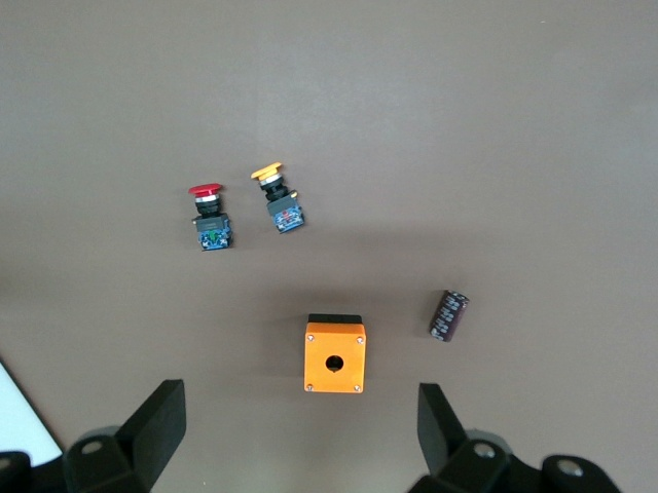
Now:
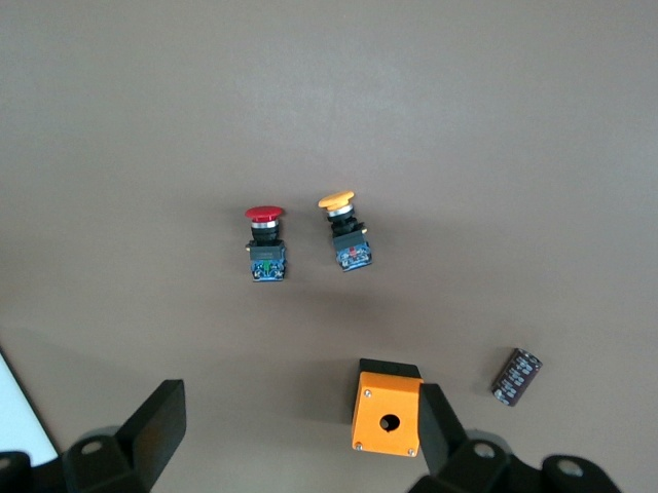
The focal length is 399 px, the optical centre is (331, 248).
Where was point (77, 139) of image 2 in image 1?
[35, 141]
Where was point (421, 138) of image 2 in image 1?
[334, 110]
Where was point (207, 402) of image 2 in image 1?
[177, 368]
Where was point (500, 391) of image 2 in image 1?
[435, 329]
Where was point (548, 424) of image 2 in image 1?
[484, 357]
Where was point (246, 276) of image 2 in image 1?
[196, 247]
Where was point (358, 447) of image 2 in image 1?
[309, 388]
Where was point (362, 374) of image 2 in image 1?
[308, 324]
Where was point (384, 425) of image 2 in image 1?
[329, 366]
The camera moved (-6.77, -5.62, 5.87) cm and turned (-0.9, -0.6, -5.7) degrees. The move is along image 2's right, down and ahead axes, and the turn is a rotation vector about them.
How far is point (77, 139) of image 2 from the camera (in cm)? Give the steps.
Same point in image 1: (35, 141)
Lens distortion: small
Corrected for the turn = (35, 141) rotated by (0.9, 0.6, 5.7) degrees = (52, 106)
Disparity in y = 106 - 139 = -33 px
Pixels from centre = 106 - 248 = -142 px
Depth = (focal length * move down - pixels from centre * move ahead) / disparity = (399 * (-5.62) - (-142) * 5.87) / (-33) = (-2242.38 - (-833.54)) / (-33) = -1408.84 / (-33) = 42.7 cm
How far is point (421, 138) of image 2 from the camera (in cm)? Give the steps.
Same point in image 1: (334, 110)
Lens distortion: small
Corrected for the turn = (334, 110) rotated by (0.9, 0.6, 5.7) degrees = (352, 104)
Disparity in x = 352 - 421 = -69 px
Pixels from centre = 352 - 331 = 21 px
Depth = (focal length * move right - pixels from centre * move ahead) / disparity = (399 * (-6.77) - 21 * 5.87) / (-69) = (-2701.23 - 123.27) / (-69) = -2824.5 / (-69) = 40.9 cm
